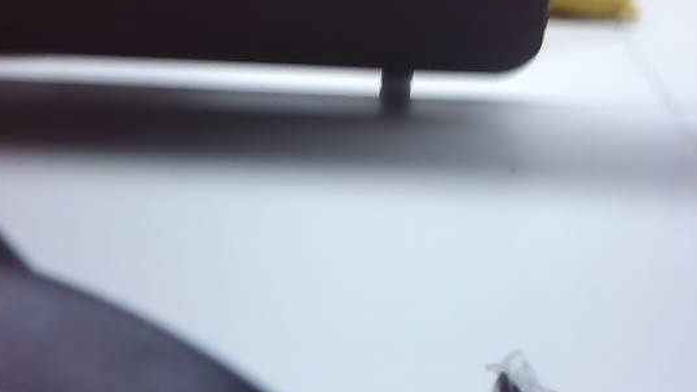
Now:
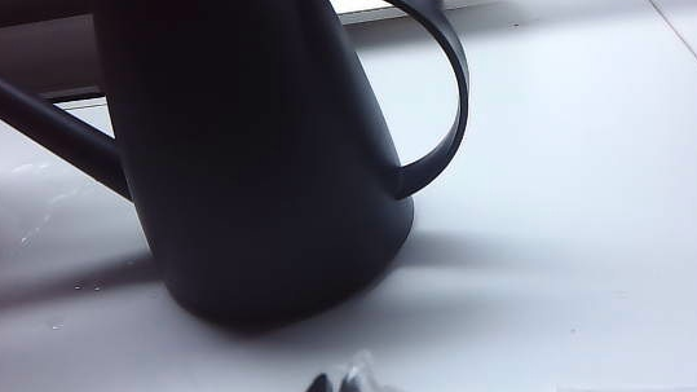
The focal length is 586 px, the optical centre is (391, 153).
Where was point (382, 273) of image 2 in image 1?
out of view
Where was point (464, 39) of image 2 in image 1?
[429, 184]
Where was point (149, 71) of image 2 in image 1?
out of view
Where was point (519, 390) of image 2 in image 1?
out of view
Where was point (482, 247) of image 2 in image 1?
out of view
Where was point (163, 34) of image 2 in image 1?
out of view
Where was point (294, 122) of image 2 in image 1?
out of view
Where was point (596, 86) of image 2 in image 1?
[643, 354]
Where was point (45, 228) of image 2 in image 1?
out of view
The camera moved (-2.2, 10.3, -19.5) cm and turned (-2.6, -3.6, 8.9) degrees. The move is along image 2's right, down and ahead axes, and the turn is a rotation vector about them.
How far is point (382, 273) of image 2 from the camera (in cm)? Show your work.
In image 1: out of view, so can't triangulate
Depth ≈ 31.0 cm
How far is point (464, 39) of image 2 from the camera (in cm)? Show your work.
In image 1: (429, 184)
Lens distortion: small
With the camera's turn undone = (429, 184) rotated by (2.6, 3.6, -8.9) degrees = (468, 148)
Shift in y = 148 - 39 = 109 px
Pixels from centre = 148 - 153 = -5 px
Depth = (focal length * move down - pixels from centre * move ahead) / shift = (586 * 10.3 - (-5) * (-19.5)) / 109 = (6035.8 - 97.5) / 109 = 5938.3 / 109 = 54.5 cm
